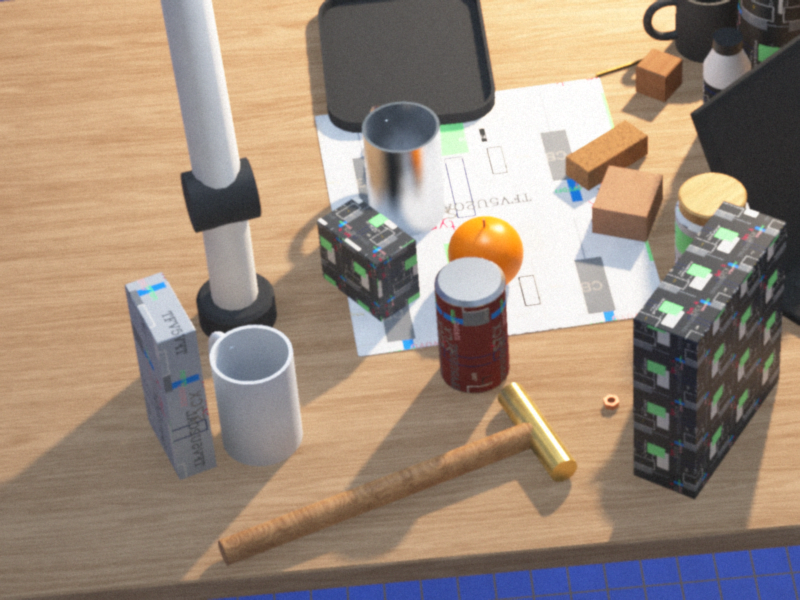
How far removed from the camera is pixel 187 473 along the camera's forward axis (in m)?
2.605

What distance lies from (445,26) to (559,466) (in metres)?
0.672

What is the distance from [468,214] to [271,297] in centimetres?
24.0

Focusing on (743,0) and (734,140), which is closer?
(734,140)

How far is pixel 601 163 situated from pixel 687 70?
0.660 feet

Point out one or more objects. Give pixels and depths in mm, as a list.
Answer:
- box (707, 348): 2439 mm
- mug (404, 165): 2758 mm

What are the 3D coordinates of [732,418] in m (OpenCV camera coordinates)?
(0.302, 0.108, 2.567)

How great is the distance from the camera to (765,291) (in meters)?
2.526

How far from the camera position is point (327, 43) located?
3.046 meters

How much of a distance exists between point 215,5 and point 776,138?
714 mm

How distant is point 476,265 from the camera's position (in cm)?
261.2

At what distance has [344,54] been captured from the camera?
3.031 m

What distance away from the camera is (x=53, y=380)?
2710 mm

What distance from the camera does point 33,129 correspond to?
2.980 m

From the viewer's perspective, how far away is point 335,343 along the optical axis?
272.3cm

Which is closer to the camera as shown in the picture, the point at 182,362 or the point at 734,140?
the point at 182,362

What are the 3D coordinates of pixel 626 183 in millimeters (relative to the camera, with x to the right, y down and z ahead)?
(225, -116, 2809)

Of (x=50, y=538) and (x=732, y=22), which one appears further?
(x=732, y=22)
